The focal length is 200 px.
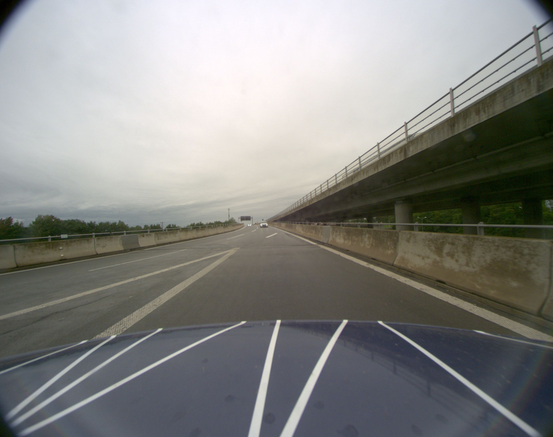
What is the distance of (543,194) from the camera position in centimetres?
1774

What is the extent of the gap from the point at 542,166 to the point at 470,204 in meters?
11.8

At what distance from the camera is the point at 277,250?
1132cm

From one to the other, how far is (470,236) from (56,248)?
28.7 meters

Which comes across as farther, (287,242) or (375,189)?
(375,189)

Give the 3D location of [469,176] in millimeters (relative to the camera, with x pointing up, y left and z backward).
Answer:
(2120, -9723, -9845)

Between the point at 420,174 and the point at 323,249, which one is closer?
the point at 323,249

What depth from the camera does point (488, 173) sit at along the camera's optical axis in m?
9.04

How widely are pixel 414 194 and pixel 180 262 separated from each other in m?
15.1

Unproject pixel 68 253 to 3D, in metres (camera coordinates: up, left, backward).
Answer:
(-1.82, 10.91, -10.49)

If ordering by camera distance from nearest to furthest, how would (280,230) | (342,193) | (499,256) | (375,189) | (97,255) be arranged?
(499,256) → (97,255) → (375,189) → (342,193) → (280,230)

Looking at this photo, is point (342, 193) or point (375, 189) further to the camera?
point (342, 193)

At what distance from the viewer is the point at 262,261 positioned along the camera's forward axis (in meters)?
8.24

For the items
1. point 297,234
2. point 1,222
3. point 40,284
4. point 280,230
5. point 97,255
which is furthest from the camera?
point 1,222

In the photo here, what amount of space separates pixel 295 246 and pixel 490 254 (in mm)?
9455

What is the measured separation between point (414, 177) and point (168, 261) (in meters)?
15.2

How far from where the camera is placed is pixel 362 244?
7.45 metres

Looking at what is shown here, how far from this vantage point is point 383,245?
625 cm

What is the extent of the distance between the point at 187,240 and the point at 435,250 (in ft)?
65.4

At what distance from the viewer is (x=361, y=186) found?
1588 centimetres

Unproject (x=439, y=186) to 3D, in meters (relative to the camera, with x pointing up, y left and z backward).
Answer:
(1.85, -9.66, -11.57)

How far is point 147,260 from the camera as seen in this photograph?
33.1 feet

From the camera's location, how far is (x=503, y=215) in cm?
6977
